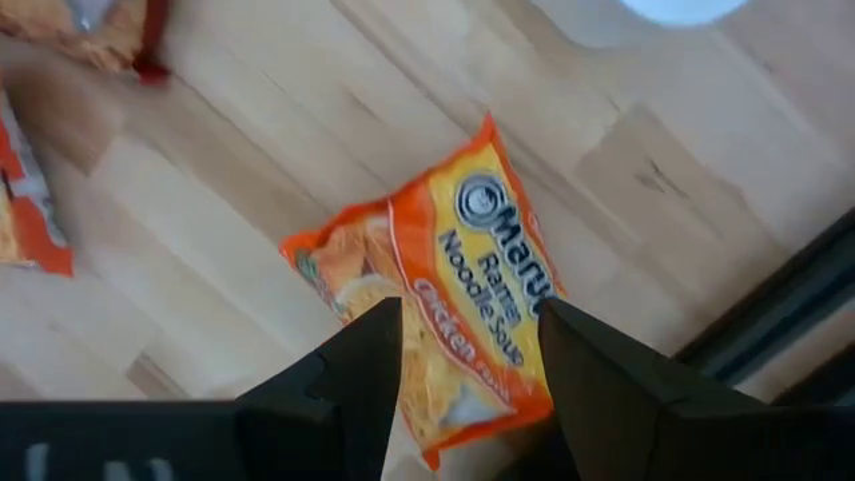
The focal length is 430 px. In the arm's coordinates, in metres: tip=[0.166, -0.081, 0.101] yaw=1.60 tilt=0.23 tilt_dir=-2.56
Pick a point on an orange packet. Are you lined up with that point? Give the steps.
Orange packet: pixel (437, 246)
Spot straight below the gripper: (478, 261)
Offset right in the picture: about -0.017 m
Offset up in the picture: about 0.005 m
Picture right, in the arm's axes = (cos(yaw), sin(yaw)) = (cos(1.60), sin(1.60)) = (-0.029, 1.000)
Picture up, in the arm's axes = (-sin(yaw), cos(yaw)) = (-1.000, -0.029)
Move = offset right * picture right + offset up * picture up = -0.017 * (-0.029, 1.000) + 0.005 * (-1.000, -0.029) = (-0.005, -0.017) m
New position = tip + move = (0.166, -0.081) + (-0.005, -0.017) = (0.161, -0.098) m
Distance to move = sqrt((-0.005)^2 + (-0.017)^2) = 0.018 m
Lined up (within 0.02 m)? 0.018 < 0.02, so yes
